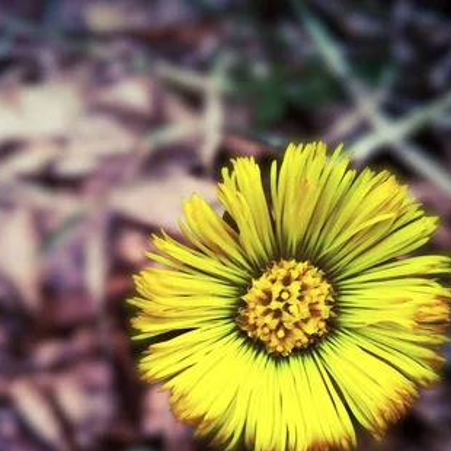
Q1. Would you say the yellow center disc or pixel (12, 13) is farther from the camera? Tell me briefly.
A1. Pixel (12, 13).

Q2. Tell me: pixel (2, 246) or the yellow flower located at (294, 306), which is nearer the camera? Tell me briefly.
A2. The yellow flower located at (294, 306).

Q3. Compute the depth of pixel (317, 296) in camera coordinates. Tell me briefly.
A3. Somewhere near 7.7 cm.

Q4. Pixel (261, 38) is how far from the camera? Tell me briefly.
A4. About 12.4 cm.

